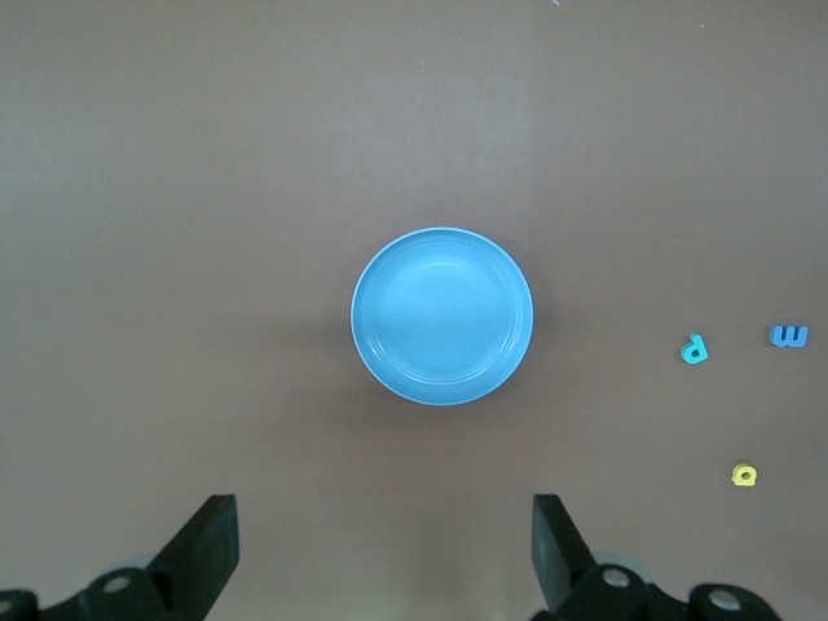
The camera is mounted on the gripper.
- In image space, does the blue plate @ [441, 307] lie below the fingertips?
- No.
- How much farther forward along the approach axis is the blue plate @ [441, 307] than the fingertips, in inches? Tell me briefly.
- Roughly 15.6 in.
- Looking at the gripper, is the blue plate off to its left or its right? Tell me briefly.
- Right.
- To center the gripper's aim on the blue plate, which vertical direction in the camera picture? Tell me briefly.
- Up, in its own frame.
